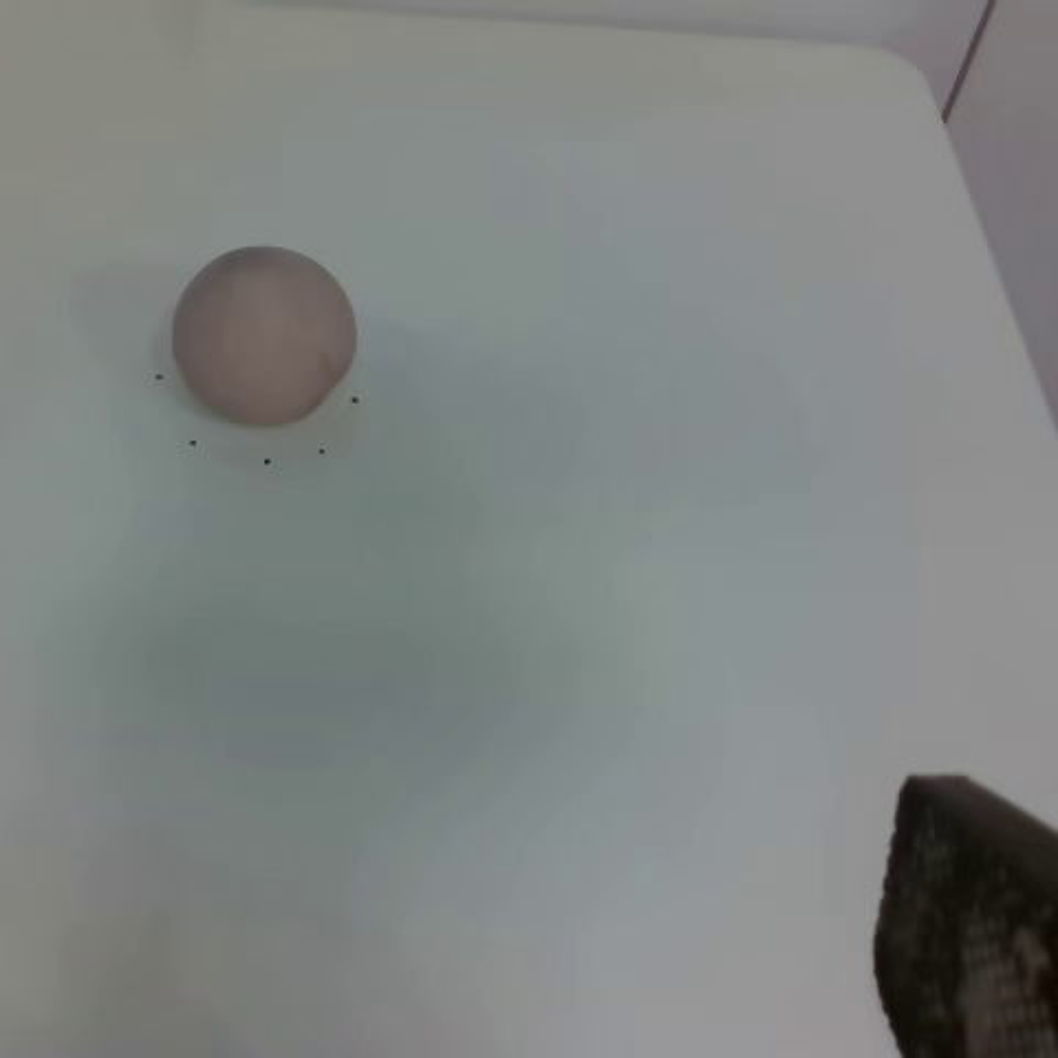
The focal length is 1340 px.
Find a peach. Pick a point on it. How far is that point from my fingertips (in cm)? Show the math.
Where the fingertips would meet: pixel (385, 865), depth: about 12.0 cm
Peach: pixel (267, 336), depth: about 47.1 cm
Ahead = object depth - fingertip depth = 47.1 - 12.0 = 35.1 cm
Right of the fingertips: about -3.4 cm
Down from the fingertips: about -9.8 cm
Straight-line distance = sqrt(ahead^2 + right^2 + down^2) = sqrt(35.1^2 + (-3.4)^2 + (-9.8)^2) = 36.6 cm
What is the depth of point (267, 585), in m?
0.468
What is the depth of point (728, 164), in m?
0.640
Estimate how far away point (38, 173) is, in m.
0.617
